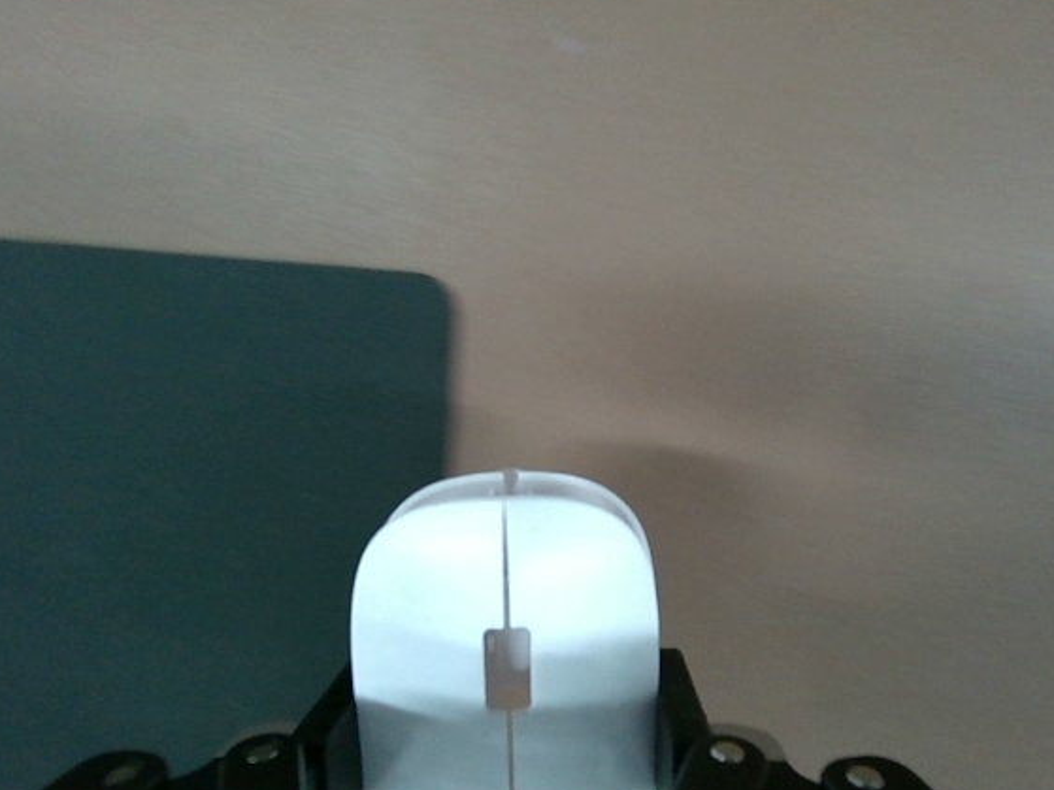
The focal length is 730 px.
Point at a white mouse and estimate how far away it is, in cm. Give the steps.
Position in the image: (508, 641)
Edge pixels: (353, 674), (657, 674)
Size in the image = 657 - 353 = 304 px
Actual size ≈ 5.9 cm
Depth = focal length * actual size / size in the image = 730 * 5.9 / 304 = 14.2 cm
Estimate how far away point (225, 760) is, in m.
0.12
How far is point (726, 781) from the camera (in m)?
0.11
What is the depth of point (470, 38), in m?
0.18
